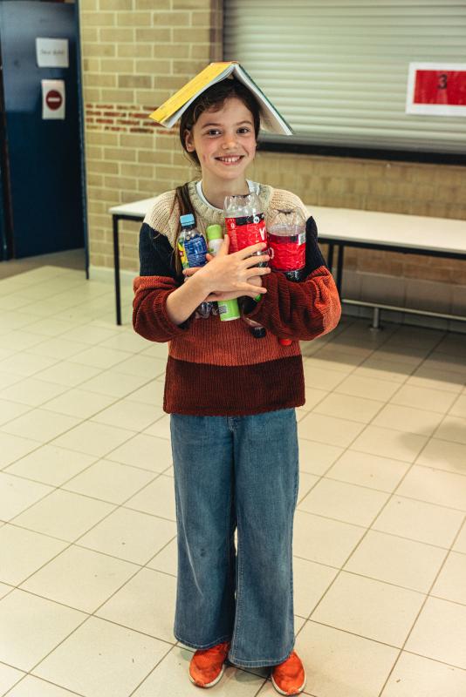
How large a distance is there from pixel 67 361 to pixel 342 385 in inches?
67.5

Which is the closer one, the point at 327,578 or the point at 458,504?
the point at 327,578

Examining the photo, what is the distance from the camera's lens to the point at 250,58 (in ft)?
19.2

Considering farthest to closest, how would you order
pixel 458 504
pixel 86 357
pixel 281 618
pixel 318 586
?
pixel 86 357, pixel 458 504, pixel 318 586, pixel 281 618

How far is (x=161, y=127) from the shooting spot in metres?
6.13

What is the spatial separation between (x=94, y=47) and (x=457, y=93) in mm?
2873

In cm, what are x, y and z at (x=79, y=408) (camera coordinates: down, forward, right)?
(32, 422, -83)

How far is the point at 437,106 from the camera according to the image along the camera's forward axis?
208 inches

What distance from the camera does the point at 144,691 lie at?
2.29 m

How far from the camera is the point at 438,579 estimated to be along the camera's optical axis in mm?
2822

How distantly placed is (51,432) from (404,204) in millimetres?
3024

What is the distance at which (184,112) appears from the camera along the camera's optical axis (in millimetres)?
1872

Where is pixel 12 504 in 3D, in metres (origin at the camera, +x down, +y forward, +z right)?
(0.66, 3.27, -0.92)

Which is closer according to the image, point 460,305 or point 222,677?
point 222,677

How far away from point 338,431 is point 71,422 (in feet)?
4.51

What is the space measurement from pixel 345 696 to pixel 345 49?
4.48 metres

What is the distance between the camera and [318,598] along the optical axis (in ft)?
8.89

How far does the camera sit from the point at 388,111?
5.45 m

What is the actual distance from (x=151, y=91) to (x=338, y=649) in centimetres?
477

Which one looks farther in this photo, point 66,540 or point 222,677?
point 66,540

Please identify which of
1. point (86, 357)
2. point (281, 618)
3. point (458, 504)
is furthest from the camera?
point (86, 357)

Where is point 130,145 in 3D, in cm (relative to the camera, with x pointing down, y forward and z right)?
(-164, 629, -83)

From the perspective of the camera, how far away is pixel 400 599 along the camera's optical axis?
2.71m
